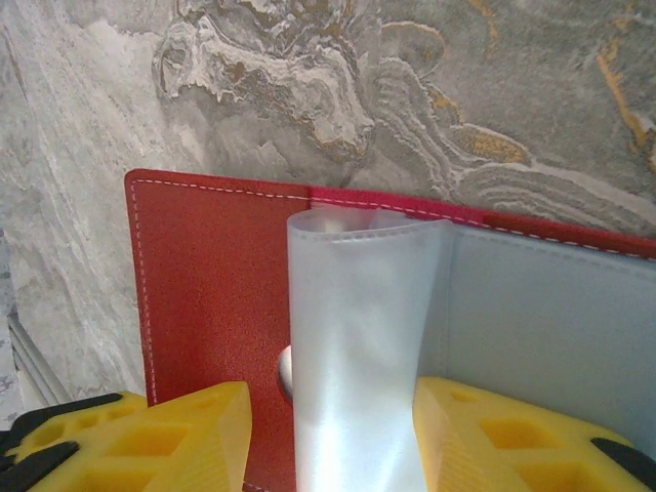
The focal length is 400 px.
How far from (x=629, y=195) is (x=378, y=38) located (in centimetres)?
5.9

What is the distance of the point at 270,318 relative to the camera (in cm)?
11.1

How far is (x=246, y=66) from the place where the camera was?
0.119 m

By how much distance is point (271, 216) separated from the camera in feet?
0.338

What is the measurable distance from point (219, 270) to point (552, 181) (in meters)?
0.085

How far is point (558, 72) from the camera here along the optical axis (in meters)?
0.069

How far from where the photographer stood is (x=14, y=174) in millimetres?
317

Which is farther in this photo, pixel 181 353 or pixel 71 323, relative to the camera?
pixel 71 323

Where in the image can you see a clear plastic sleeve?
(359, 328)

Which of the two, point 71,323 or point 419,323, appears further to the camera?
point 71,323

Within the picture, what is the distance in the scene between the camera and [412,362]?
0.089 m

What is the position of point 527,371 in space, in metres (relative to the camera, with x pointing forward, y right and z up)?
(0.079, 0.039, -0.025)

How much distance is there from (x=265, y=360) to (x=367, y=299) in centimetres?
4.6

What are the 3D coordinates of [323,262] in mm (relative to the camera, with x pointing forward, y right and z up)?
(85, -1, -3)

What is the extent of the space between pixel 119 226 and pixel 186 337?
0.106 m

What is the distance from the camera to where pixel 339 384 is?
9.3 cm

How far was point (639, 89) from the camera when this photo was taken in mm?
62

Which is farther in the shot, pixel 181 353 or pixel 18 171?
pixel 18 171
